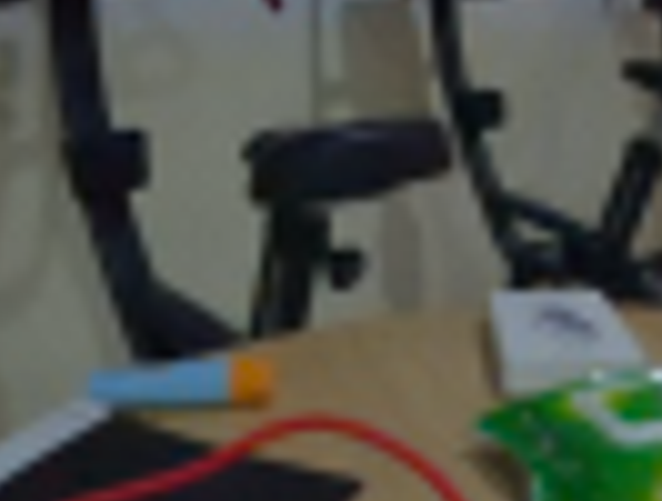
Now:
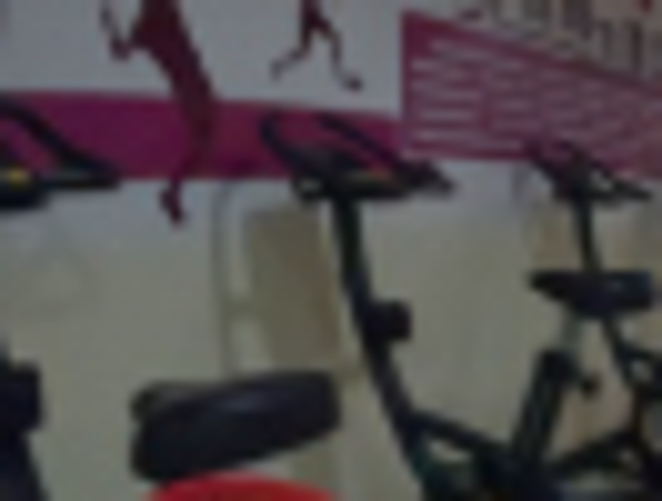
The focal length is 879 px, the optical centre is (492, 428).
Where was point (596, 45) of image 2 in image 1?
out of view
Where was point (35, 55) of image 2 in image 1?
out of view
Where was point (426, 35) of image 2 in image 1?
out of view
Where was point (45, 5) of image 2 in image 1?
out of view
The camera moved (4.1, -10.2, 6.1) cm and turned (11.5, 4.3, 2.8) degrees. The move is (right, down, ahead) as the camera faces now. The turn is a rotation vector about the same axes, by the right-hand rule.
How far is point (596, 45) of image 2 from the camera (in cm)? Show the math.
In image 1: out of view, so can't triangulate
Estimated depth ≈ 377.6 cm
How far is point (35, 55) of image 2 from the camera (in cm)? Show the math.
In image 1: out of view, so can't triangulate
Estimated depth ≈ 169.5 cm
